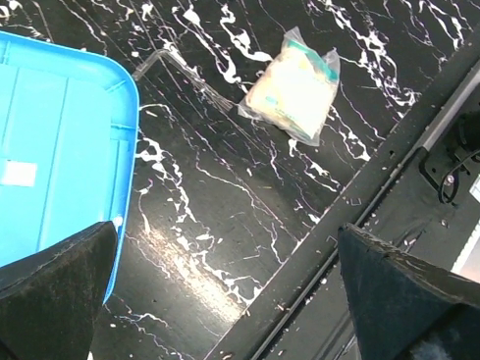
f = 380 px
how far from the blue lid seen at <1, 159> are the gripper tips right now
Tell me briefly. The distance separating the blue lid seen at <1, 159> from the fingertips is 25.3 cm.
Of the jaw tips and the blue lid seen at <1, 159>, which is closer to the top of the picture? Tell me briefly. The blue lid seen at <1, 159> is nearer the top of the picture than the jaw tips.
